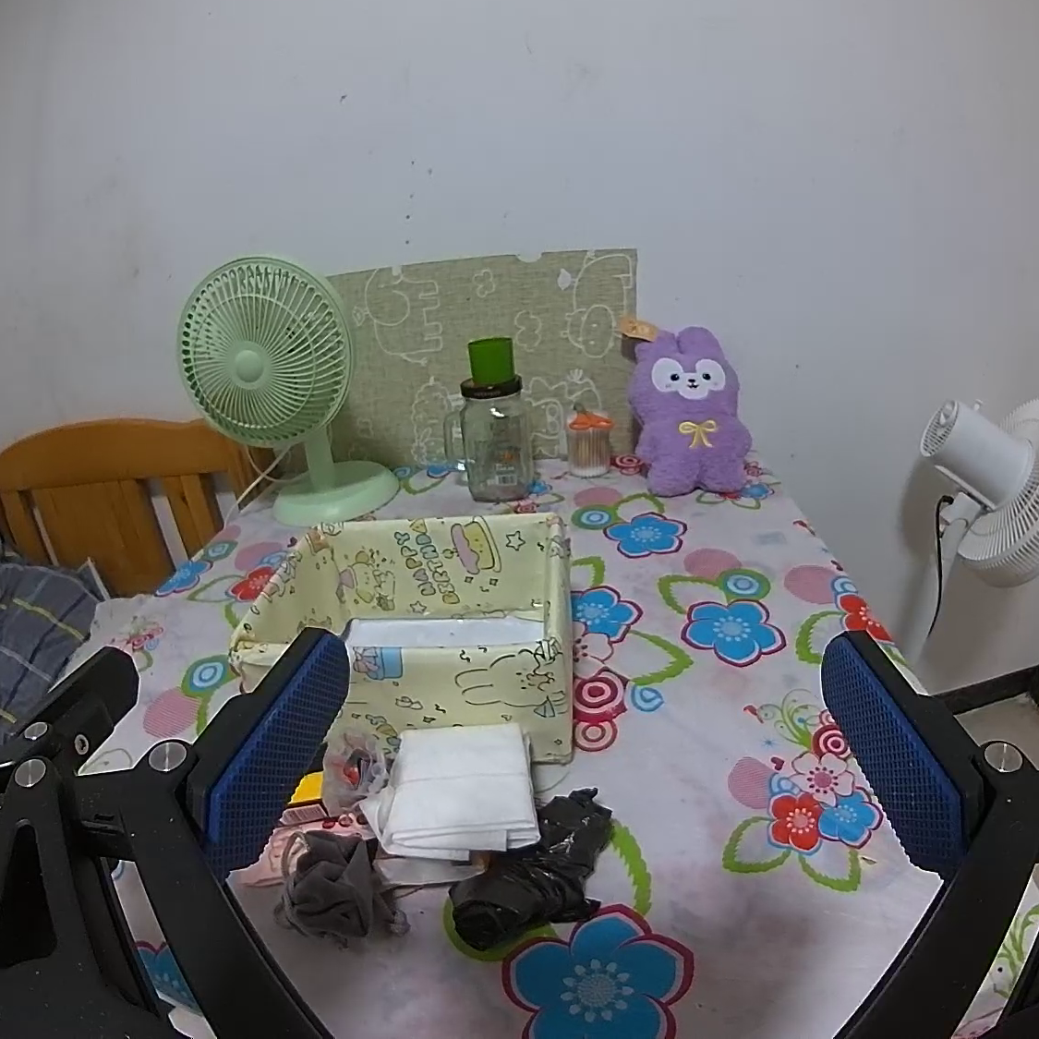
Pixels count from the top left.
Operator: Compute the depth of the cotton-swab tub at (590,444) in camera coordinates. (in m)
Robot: 0.703 m
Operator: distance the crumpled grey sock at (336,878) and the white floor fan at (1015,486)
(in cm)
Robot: 82.5 cm
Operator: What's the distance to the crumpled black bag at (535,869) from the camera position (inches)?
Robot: 8.2 in
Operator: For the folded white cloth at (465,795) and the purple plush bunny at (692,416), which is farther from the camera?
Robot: the purple plush bunny
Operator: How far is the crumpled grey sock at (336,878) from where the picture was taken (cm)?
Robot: 18.5 cm
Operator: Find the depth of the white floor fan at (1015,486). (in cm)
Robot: 60.8 cm
